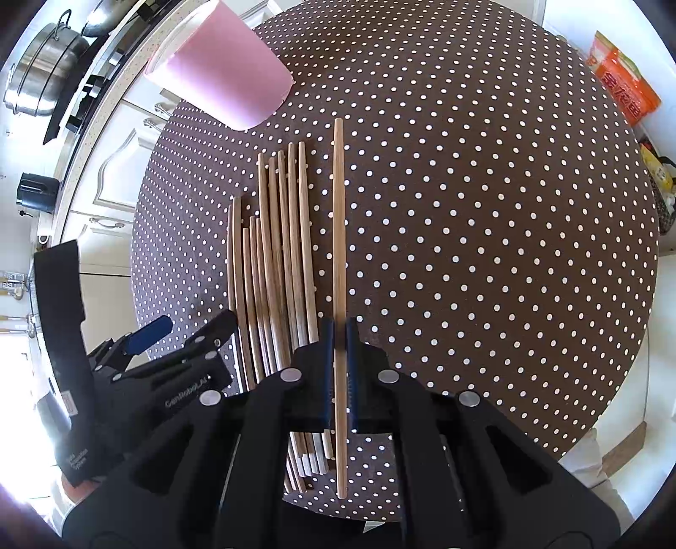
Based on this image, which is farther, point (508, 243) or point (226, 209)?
point (226, 209)

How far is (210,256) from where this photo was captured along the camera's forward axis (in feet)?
0.681

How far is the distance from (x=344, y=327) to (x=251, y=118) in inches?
7.28

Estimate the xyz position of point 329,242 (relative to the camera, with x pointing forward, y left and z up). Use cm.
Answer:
(16.7, 0.6, 1.1)

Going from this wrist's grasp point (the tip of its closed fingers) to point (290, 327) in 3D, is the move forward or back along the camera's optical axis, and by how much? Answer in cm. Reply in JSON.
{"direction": "forward", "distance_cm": 3.8}

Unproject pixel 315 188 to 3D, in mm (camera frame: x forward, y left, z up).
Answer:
(174, 16, 49)

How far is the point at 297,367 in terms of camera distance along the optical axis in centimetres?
8.5

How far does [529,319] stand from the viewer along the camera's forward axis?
118 mm

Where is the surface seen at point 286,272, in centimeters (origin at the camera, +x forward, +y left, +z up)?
(17.1, 3.6, -0.8)

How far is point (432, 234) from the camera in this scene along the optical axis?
144 millimetres

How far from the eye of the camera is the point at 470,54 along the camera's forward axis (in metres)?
0.135

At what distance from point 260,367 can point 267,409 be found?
128 millimetres

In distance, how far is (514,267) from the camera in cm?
12.4

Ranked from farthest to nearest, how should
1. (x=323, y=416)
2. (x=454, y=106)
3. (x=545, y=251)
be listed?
(x=454, y=106) → (x=545, y=251) → (x=323, y=416)

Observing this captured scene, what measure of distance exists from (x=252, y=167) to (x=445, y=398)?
0.205m

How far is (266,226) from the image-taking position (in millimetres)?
176

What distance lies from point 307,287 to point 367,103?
0.137 m

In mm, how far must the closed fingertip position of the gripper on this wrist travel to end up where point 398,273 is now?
48

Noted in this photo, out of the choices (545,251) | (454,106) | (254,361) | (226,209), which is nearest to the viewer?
(545,251)

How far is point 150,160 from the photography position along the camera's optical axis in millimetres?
278

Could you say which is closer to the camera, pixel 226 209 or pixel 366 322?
pixel 366 322

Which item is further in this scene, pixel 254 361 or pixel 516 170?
pixel 254 361

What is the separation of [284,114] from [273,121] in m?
0.011

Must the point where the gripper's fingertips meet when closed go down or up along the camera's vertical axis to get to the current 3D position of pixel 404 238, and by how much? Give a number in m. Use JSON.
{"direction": "up", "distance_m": 0.049}

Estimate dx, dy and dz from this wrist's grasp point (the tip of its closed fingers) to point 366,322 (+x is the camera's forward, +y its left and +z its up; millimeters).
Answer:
(25, -15, -1)

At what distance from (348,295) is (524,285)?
0.350 feet

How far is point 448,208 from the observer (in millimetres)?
141
